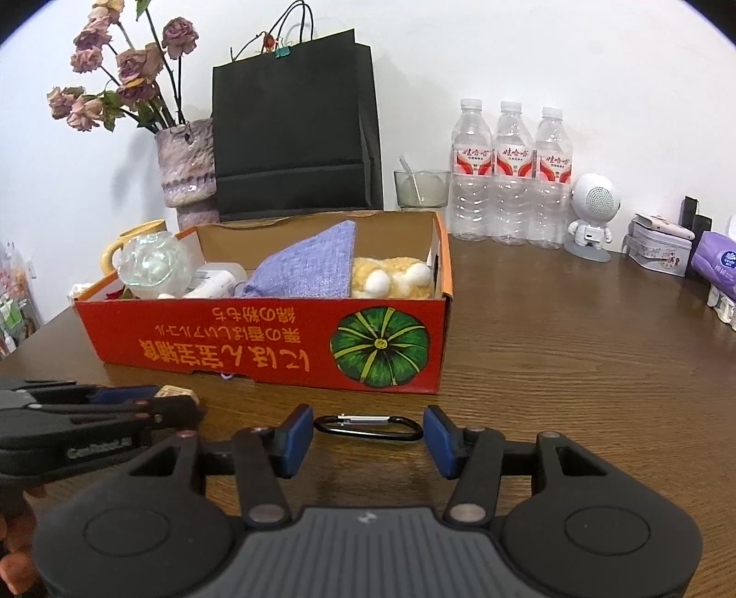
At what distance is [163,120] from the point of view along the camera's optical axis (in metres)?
0.44

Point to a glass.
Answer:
[421,189]

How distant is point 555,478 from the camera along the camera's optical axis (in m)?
0.06

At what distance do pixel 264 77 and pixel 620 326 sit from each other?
56.9cm

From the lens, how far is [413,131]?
1.602ft

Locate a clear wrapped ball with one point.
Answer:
(154, 265)

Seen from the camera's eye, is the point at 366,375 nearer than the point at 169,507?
No

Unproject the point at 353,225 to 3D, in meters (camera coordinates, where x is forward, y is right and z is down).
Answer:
(0.260, -0.012, -0.082)

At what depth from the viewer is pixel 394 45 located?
411 mm

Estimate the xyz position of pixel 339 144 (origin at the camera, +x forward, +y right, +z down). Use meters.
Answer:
(0.416, -0.040, -0.253)

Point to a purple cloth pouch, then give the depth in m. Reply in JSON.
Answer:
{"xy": [313, 272], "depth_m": 0.242}

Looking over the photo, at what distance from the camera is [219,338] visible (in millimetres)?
221

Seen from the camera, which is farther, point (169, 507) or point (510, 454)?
point (510, 454)

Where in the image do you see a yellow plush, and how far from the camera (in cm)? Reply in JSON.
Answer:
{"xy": [391, 278], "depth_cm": 25.9}

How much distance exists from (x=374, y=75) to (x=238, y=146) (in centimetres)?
25.0

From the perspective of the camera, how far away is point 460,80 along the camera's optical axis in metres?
0.42

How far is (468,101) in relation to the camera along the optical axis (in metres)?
0.41

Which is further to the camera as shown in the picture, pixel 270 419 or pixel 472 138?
pixel 472 138

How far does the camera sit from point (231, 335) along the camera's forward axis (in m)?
0.22

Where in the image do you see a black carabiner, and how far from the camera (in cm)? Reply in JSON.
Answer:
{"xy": [364, 420], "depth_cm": 19.6}

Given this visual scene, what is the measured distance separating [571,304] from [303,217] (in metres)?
0.33

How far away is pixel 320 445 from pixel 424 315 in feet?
0.31

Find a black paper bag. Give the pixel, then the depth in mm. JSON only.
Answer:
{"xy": [295, 134], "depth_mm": 426}
